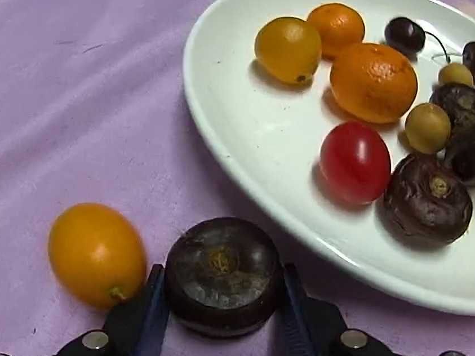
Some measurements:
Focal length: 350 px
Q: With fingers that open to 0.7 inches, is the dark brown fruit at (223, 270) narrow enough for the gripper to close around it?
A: No.
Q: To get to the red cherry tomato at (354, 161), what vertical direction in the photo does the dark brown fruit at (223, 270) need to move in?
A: Up.
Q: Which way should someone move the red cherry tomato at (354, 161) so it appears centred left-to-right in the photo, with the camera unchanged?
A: Left.
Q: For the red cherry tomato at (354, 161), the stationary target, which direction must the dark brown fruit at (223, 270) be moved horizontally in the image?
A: Right.
